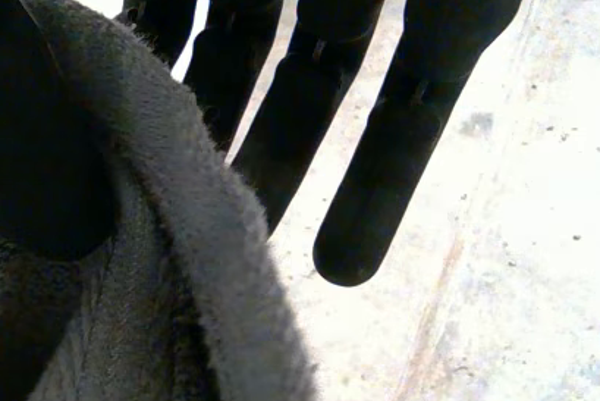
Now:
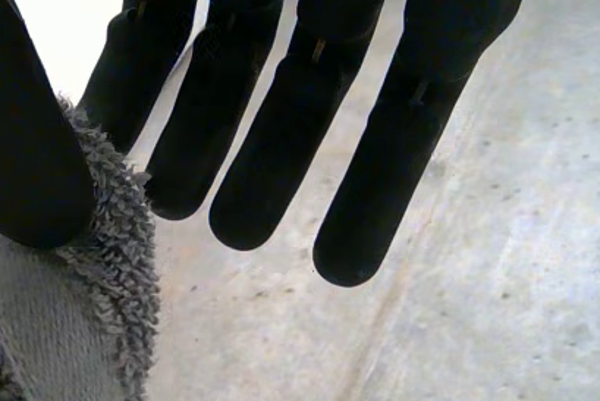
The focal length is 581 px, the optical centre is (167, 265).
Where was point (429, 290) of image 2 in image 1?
[492, 242]
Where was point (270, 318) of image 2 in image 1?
[330, 291]
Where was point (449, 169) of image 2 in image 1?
[497, 118]
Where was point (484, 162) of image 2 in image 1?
[534, 106]
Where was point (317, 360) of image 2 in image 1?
[384, 327]
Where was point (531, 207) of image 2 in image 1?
[593, 145]
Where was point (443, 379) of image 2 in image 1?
[520, 331]
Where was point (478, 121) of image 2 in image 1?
[522, 66]
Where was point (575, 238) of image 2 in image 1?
out of view
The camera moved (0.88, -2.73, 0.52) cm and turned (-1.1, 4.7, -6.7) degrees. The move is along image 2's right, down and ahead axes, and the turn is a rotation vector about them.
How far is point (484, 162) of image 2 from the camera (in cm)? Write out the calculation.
Match in image 1: (534, 106)
Lens distortion: small
With the camera's turn undone = (534, 106) rotated by (1.1, -4.7, 6.7) degrees = (488, 141)
Disparity in y = 141 − 162 = -21 px
Pixels from centre = 141 − 265 = -124 px
Depth = (focal length × move down − pixels from centre × move ahead) / disparity = (581 × (-2.73) − (-124) × 0.52) / (-21) = (-1586.13 − (-64.48)) / (-21) = -1521.65 / (-21) = 72.5 cm
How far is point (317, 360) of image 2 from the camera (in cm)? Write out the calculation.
Match in image 1: (384, 327)
Lens distortion: small
With the camera's turn undone = (384, 327) rotated by (1.1, -4.7, 6.7) degrees = (323, 336)
Disparity in y = 336 − 360 = -24 px
Pixels from centre = 336 − 265 = 71 px
Depth = (focal length × move down − pixels from centre × move ahead) / disparity = (581 × (-2.73) − 71 × 0.52) / (-24) = (-1586.13 − 36.92) / (-24) = -1623.05 / (-24) = 67.6 cm
